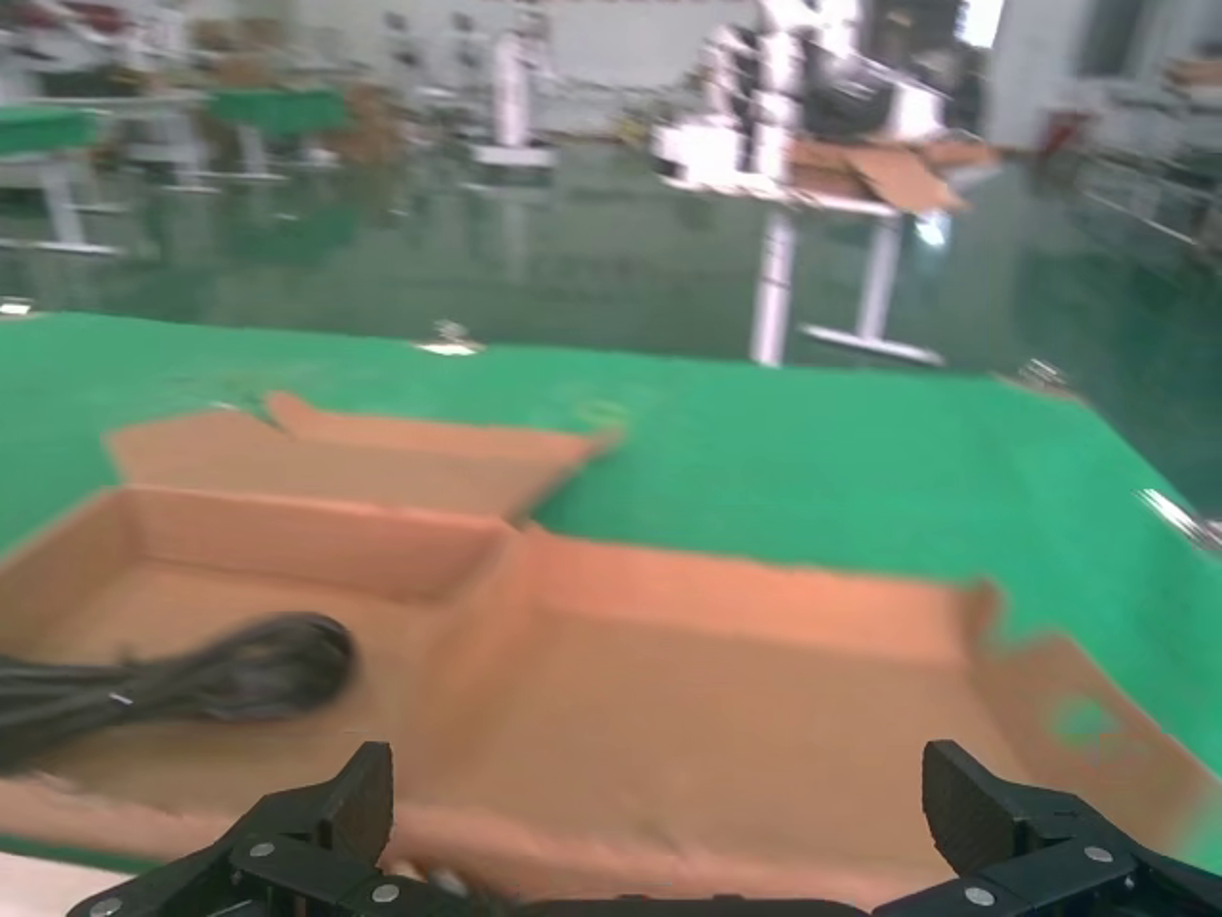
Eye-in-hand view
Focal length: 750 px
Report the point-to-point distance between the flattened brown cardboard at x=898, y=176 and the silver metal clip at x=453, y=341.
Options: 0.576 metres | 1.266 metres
1.266 metres
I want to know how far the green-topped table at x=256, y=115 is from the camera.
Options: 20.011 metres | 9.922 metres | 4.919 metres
4.919 metres
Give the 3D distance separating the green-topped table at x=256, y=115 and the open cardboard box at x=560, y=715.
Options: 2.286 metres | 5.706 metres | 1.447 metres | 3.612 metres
5.706 metres
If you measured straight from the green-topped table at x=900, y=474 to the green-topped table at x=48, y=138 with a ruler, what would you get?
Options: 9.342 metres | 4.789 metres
4.789 metres
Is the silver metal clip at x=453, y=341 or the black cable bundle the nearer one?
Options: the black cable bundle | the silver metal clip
the black cable bundle
